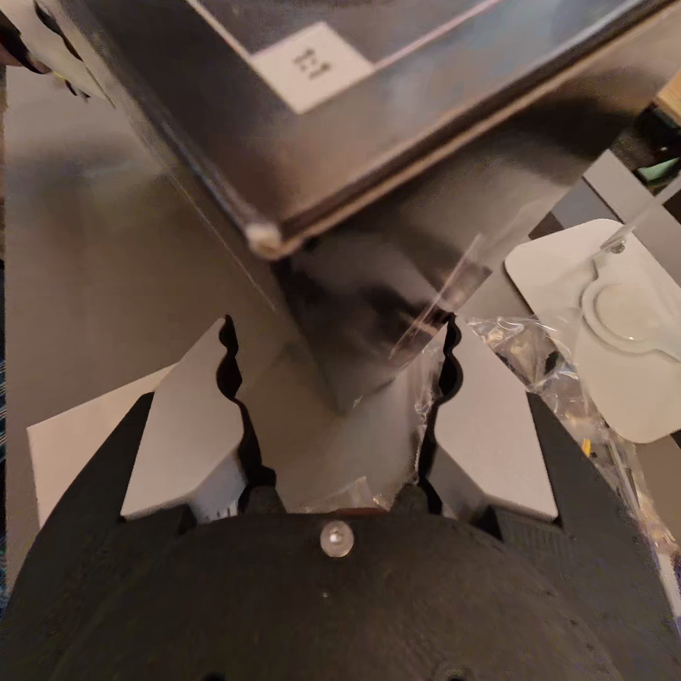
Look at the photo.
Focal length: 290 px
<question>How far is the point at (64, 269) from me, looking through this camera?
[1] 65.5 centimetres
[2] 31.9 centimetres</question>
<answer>2</answer>
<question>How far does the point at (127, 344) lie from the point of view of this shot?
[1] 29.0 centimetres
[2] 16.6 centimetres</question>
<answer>1</answer>
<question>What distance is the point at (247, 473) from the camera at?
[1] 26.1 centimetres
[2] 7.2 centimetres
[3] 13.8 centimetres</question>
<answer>2</answer>
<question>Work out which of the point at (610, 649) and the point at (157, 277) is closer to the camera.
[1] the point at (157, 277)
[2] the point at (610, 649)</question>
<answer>2</answer>
